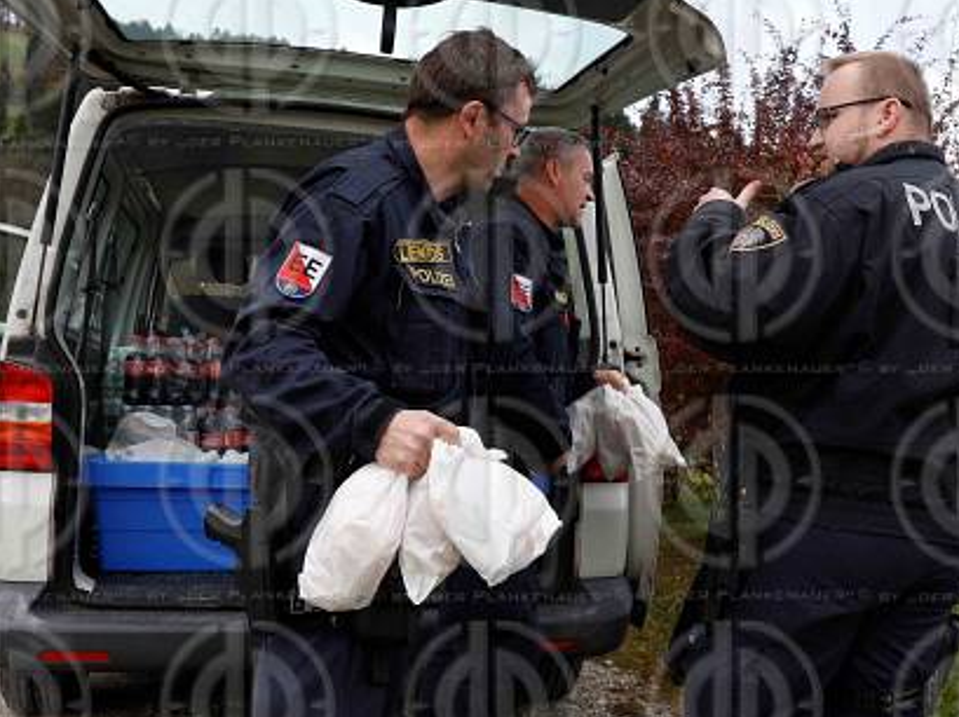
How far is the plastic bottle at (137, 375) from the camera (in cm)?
508.2
